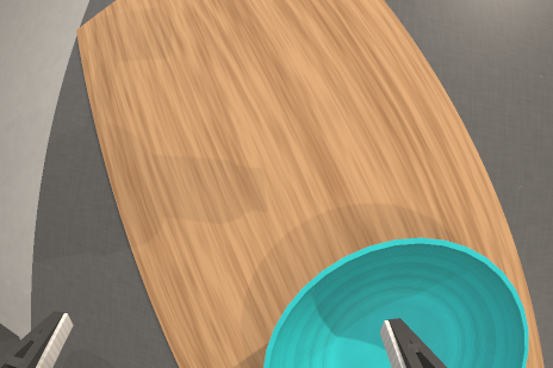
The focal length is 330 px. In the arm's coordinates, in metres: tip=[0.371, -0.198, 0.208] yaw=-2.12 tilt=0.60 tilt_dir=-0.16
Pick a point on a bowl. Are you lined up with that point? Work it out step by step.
Bowl: at (348, 362)
Spot straight below the gripper: (287, 271)
Gap right in the image ≈ 0.043 m
Gap up in the image ≈ -0.062 m
Image right, in the arm's axes = (cos(yaw), sin(yaw)) = (cos(-2.12), sin(-2.12)) = (-0.522, -0.853)
Image up, in the arm's axes = (-sin(yaw), cos(yaw)) = (0.853, -0.522)
Move = gap right × image right + gap up × image up = 0.043 × (-0.522, -0.853) + (-0.062) × (0.853, -0.522) = (-0.075, -0.004) m
New position = tip + move = (0.371, -0.198) + (-0.075, -0.004) = (0.296, -0.202) m
Distance to move = √((-0.075)² + (-0.004)²) = 0.075 m
Lined up (within 0.02 m)? 0.075 ≥ 0.02, so no
